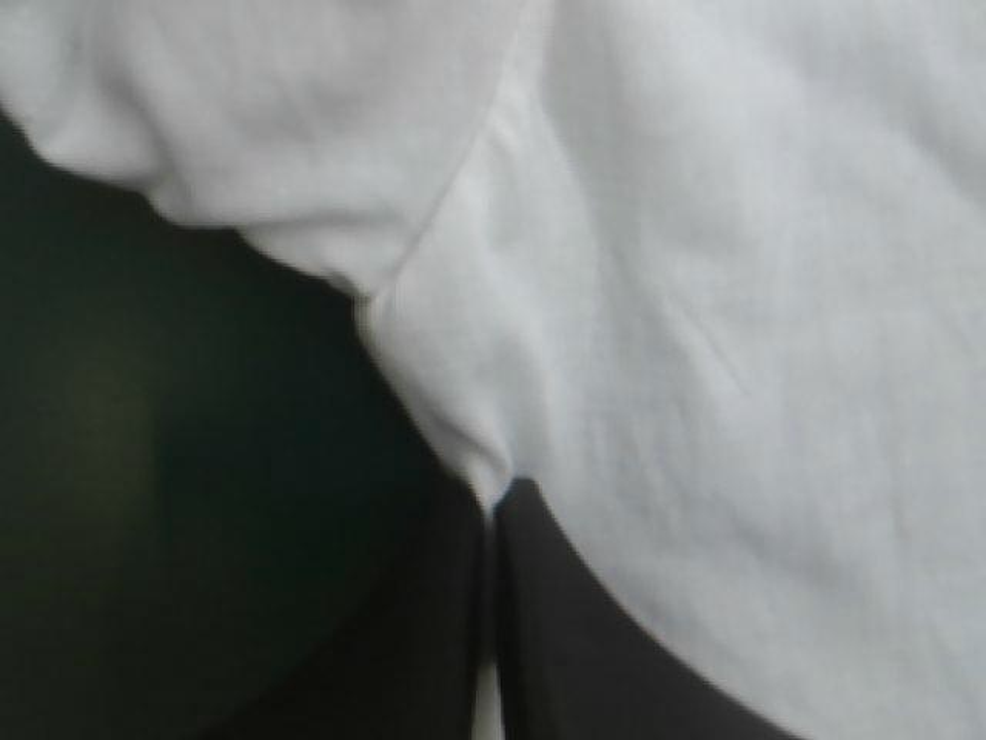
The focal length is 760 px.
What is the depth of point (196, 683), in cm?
12.9
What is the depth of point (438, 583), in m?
0.085
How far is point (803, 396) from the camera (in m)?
0.120
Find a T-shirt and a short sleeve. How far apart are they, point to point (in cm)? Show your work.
T-shirt: at (655, 247), depth ≈ 11.4 cm
Short sleeve: at (302, 124), depth ≈ 10.8 cm
Gap in the image plane ≈ 5.4 cm
Depth gap = 11.4 − 10.8 = 0.6 cm
Total distance = √(gap in the image plane² + depth gap²) = √(5.4² + 0.6²) = 5.4 cm
